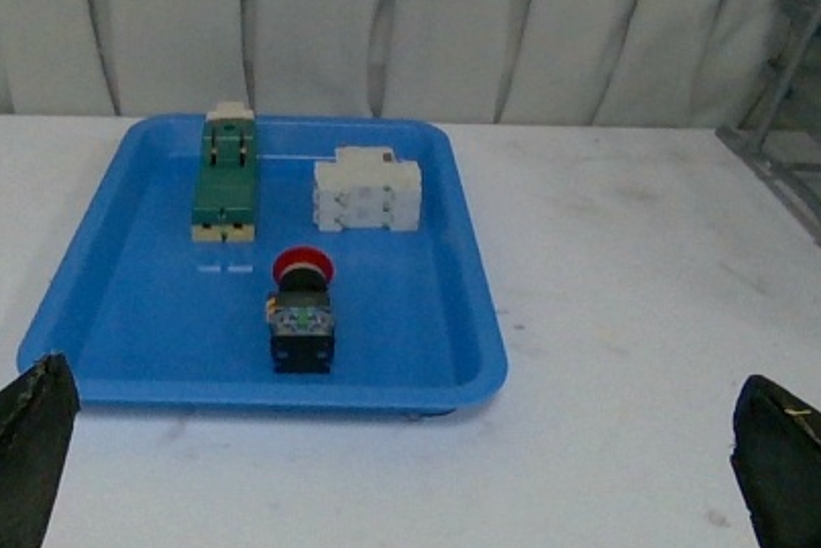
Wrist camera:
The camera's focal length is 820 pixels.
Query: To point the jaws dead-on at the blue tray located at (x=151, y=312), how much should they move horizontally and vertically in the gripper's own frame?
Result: 11.3 cm left; 25.2 cm down.
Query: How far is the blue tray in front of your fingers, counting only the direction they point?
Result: About 33.2 cm.
